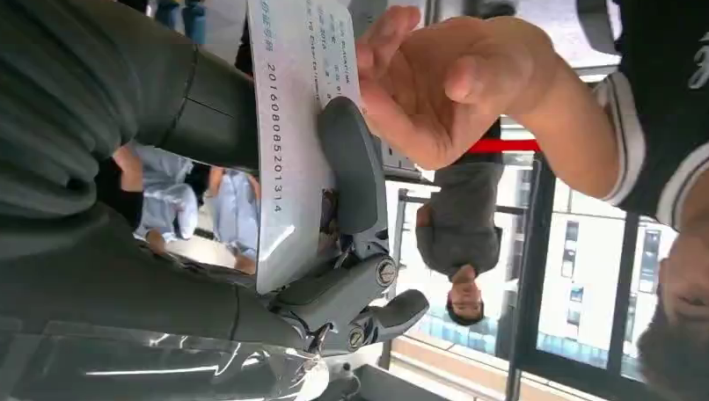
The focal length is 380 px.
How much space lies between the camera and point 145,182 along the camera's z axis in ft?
6.950

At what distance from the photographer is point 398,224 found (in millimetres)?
4214

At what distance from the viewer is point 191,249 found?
5.033 meters

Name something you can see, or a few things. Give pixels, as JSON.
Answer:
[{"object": "card", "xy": [290, 119]}]

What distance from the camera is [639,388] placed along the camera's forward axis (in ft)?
8.748

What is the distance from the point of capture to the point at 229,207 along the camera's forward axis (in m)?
1.862
